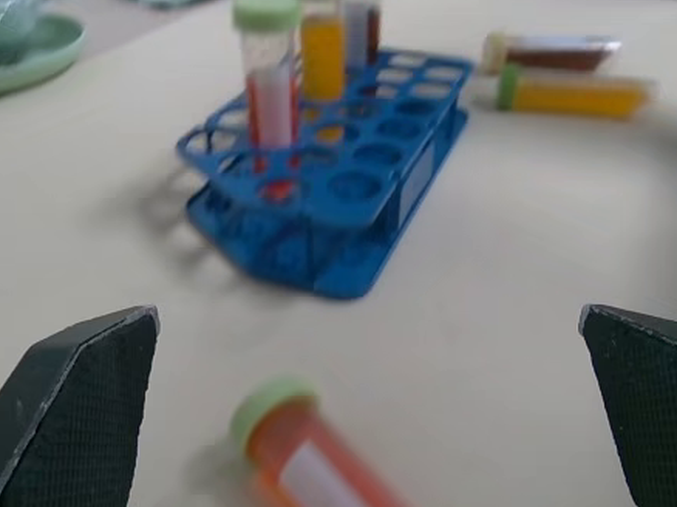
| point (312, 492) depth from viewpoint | 19.5 cm |
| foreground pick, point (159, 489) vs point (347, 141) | point (159, 489) |
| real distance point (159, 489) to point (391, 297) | 14.3 cm |
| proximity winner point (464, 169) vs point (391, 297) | point (391, 297) |
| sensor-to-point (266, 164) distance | 32.8 cm |
